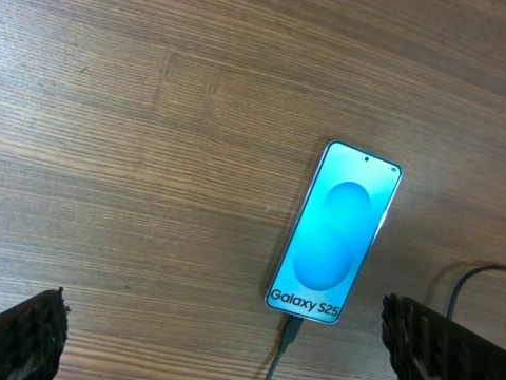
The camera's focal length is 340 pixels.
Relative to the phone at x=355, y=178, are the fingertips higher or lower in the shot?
lower
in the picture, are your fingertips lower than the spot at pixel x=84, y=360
no
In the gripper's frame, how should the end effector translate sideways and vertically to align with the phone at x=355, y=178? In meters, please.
0.100 meters to the right / 0.039 meters down
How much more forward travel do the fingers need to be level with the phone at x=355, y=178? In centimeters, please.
17.9 centimeters
